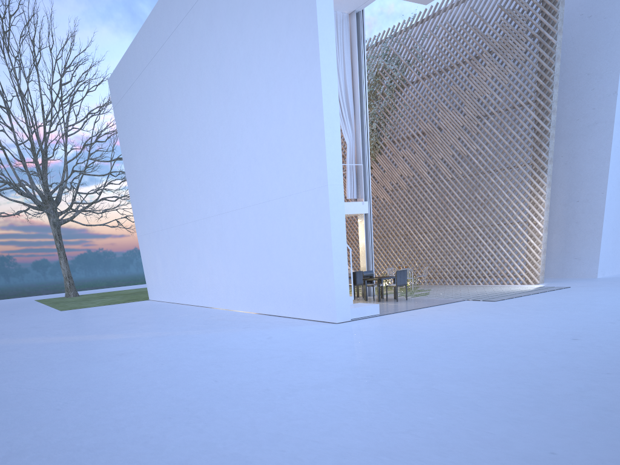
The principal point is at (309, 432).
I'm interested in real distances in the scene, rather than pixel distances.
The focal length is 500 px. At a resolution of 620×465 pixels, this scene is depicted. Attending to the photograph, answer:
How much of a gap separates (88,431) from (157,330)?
12.9 feet

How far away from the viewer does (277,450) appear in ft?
7.02

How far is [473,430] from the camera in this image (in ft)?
7.12

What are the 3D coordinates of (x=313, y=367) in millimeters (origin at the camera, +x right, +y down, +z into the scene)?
(24, -473, 3592)

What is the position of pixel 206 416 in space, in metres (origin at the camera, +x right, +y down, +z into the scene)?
(-0.56, -0.09, 2.69)

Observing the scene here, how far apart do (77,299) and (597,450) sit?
50.6ft

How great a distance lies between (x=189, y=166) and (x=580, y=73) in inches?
235

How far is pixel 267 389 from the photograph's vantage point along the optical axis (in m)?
3.12

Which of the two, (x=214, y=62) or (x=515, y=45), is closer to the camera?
(x=214, y=62)

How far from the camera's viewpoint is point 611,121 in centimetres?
709

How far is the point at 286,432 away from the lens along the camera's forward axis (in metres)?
2.35

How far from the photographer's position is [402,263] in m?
9.45

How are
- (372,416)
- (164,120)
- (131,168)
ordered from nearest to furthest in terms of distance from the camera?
1. (372,416)
2. (164,120)
3. (131,168)

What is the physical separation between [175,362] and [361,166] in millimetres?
4949

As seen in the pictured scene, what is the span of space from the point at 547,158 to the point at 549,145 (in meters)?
0.20

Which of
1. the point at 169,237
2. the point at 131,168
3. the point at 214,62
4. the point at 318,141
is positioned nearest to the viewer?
the point at 318,141

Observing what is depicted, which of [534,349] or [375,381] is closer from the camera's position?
[375,381]

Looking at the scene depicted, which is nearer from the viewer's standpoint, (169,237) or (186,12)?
(186,12)

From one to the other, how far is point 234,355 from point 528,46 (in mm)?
6365

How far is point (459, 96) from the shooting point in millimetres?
7703

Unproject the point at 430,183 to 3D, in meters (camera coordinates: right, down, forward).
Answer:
(2.07, -4.27, 8.53)

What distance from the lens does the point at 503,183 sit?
7.55 m

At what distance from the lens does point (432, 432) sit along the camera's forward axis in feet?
7.19
